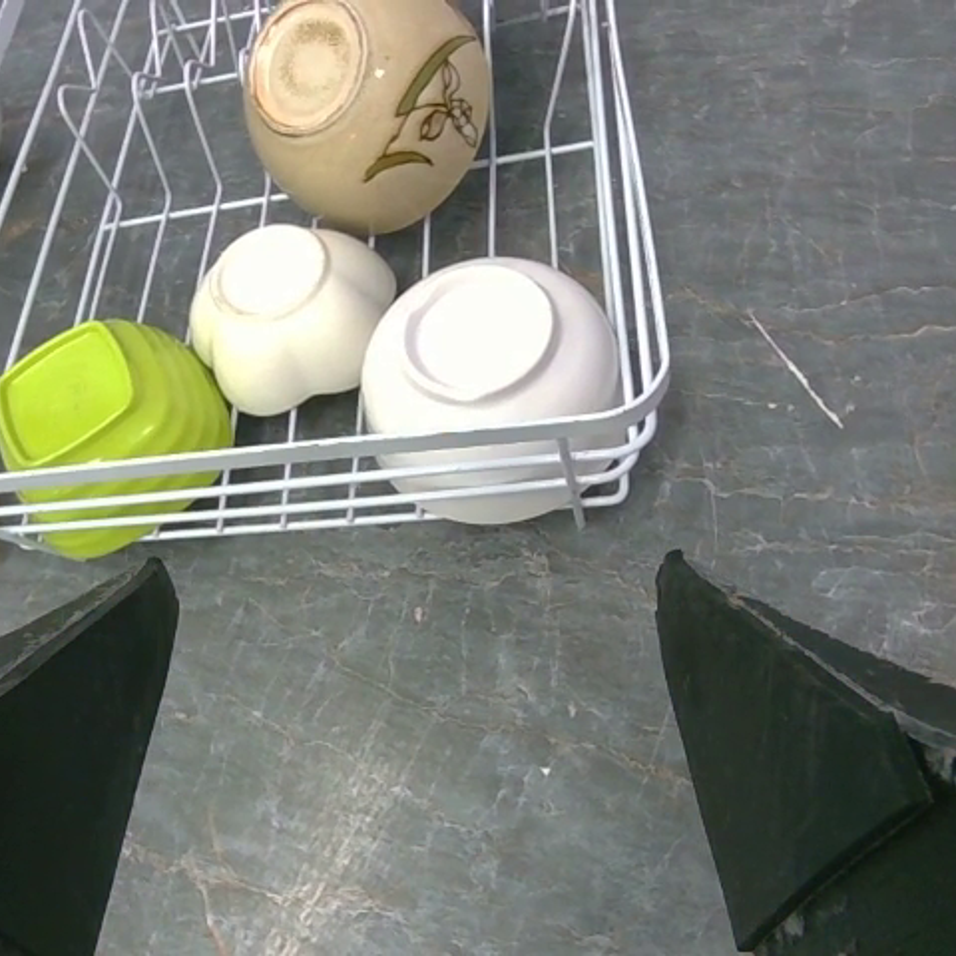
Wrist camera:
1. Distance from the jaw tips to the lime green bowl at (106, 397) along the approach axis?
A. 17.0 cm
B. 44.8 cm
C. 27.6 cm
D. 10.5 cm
A. 17.0 cm
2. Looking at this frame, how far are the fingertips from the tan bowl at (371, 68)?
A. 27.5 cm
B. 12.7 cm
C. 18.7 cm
A. 27.5 cm
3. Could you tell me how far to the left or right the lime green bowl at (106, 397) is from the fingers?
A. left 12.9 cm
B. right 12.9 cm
A. left 12.9 cm
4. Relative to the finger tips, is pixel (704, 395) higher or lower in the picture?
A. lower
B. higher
B. higher
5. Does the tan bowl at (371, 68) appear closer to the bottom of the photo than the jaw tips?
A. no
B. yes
A. no
